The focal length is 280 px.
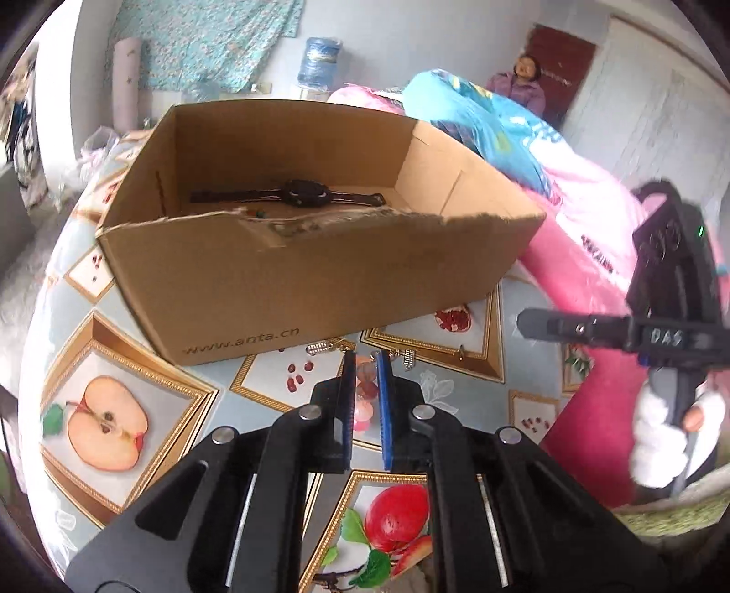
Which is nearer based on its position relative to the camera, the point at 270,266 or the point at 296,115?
the point at 270,266

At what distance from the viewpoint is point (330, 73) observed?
1.523 metres

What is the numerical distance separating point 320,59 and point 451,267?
6.521ft

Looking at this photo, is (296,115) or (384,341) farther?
(296,115)

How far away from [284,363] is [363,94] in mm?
851

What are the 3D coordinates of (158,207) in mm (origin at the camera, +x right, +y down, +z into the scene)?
(-151, -60, 155)

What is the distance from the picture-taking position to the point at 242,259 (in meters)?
0.110

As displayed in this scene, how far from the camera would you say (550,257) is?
0.360 metres

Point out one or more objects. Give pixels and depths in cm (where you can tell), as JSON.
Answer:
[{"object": "cardboard box", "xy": [320, 274], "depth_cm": 14.0}, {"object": "black wristwatch", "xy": [301, 195], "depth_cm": 29.1}, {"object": "pink bead bracelet", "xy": [365, 388]}]

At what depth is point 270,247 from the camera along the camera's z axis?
111mm

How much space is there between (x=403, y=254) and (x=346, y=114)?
0.226 m

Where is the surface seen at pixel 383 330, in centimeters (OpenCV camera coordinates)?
(1.3, 3.2, 22.3)

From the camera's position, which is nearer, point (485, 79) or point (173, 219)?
point (173, 219)

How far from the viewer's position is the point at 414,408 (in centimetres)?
8.2

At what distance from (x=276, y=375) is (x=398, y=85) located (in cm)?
250.3

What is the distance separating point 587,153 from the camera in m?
1.767

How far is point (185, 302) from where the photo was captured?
11.3 cm

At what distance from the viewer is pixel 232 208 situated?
0.268 meters
